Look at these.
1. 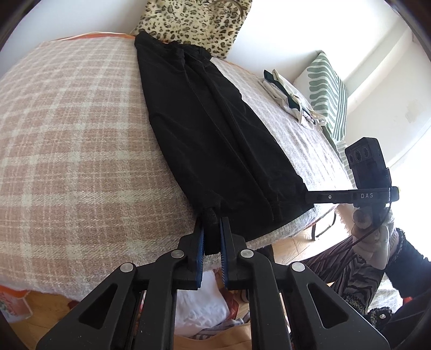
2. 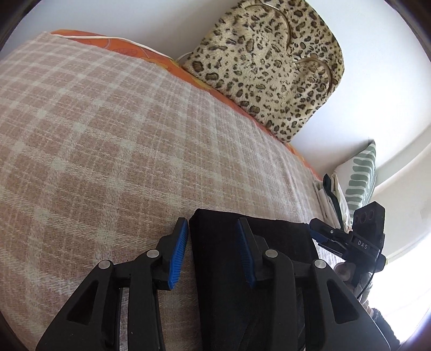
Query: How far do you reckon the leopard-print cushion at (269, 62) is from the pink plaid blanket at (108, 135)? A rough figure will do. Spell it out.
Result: Thirty-six centimetres.
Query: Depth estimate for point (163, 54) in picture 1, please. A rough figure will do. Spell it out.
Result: Twenty-eight centimetres.
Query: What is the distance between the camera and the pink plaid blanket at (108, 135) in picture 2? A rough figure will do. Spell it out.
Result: Twelve centimetres.
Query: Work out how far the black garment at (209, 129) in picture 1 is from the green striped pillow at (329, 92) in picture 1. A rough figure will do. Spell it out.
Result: Ninety-eight centimetres.
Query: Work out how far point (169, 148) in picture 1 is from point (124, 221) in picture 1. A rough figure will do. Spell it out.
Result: Eight centimetres.
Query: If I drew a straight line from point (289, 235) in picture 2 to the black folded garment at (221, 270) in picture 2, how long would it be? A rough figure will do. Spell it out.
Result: Twelve centimetres.
